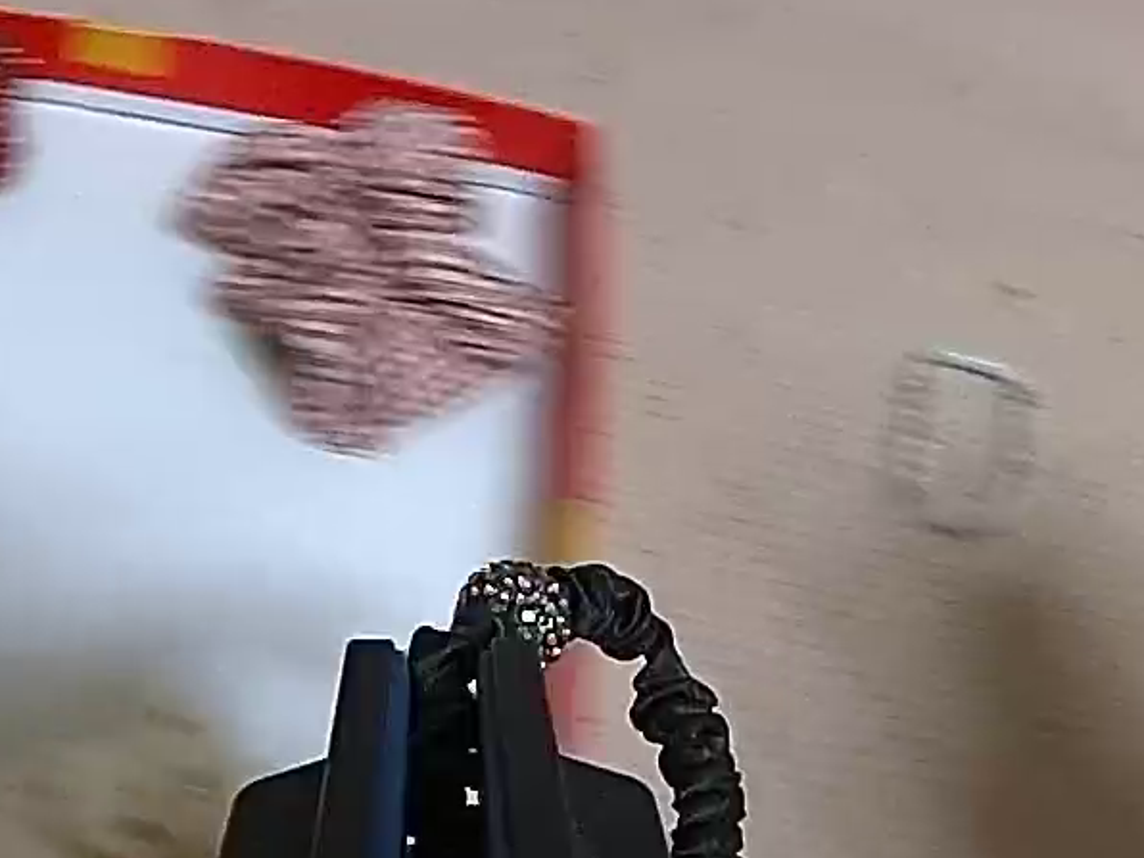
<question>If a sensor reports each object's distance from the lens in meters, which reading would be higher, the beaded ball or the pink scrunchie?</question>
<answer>the pink scrunchie</answer>
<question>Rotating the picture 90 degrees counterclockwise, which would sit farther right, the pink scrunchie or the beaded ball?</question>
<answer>the beaded ball</answer>
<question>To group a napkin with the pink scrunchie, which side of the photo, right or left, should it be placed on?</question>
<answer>left</answer>
